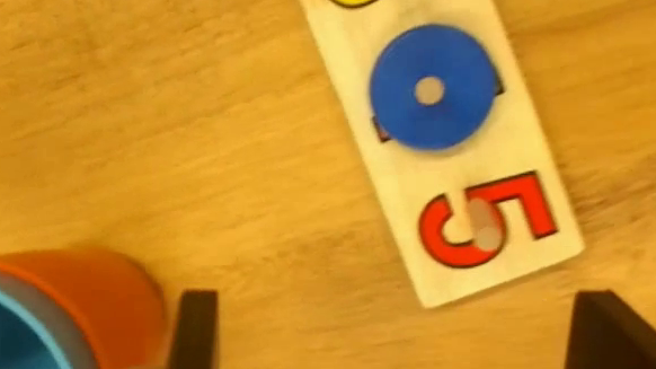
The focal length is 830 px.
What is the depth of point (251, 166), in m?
0.286
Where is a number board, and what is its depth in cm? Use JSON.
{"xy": [361, 37], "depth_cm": 26.1}
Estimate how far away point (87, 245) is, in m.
0.303
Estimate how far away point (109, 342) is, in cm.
23.7
